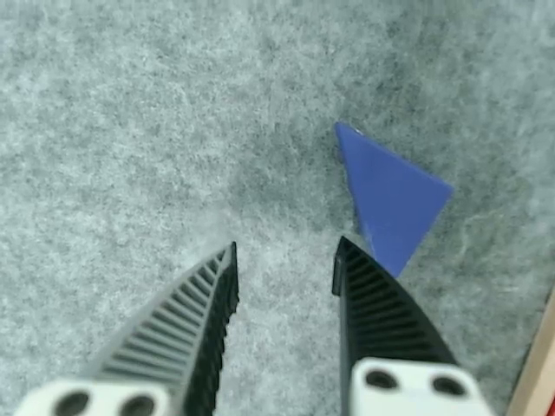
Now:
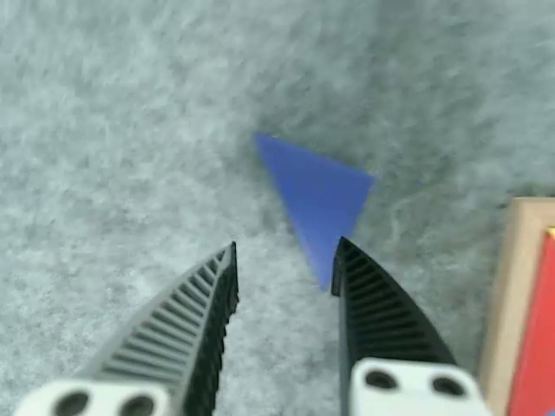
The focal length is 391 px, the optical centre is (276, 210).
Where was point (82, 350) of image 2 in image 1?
[114, 324]
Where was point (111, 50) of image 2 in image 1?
[204, 18]
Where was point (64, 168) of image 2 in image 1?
[133, 132]
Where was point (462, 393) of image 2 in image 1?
on the gripper
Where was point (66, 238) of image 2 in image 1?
[123, 206]
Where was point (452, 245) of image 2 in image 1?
[512, 267]
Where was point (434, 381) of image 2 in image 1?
on the gripper
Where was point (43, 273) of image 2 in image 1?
[91, 239]
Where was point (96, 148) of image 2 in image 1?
[170, 117]
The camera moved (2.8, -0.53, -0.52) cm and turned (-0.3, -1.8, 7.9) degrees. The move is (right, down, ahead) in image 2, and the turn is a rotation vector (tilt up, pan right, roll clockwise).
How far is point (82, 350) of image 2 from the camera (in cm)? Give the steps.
In image 1: (114, 324)
Lens distortion: small
Without the rotation = (114, 324) rotated by (0.3, 1.8, -7.9) degrees = (145, 341)
Shift in x = 145 − 82 = 63 px
Pixels from centre = 145 − 276 = -131 px
Depth = (focal length × move right − pixels from centre × move ahead) ÷ shift = (391 × 2.8 − (-131) × (-0.52)) ÷ 63 = (1094.8 − 68.12) ÷ 63 = 1026.68 ÷ 63 = 16.3 cm
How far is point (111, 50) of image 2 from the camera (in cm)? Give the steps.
In image 1: (204, 18)
Lens distortion: small
Without the rotation = (204, 18) rotated by (0.3, 1.8, -7.9) degrees = (191, 28)
Shift in x = 191 − 111 = 80 px
Pixels from centre = 191 − 276 = -85 px
Depth = (focal length × move right − pixels from centre × move ahead) ÷ shift = (391 × 2.8 − (-85) × (-0.52)) ÷ 80 = (1094.8 − 44.2) ÷ 80 = 1050.6 ÷ 80 = 13.1 cm
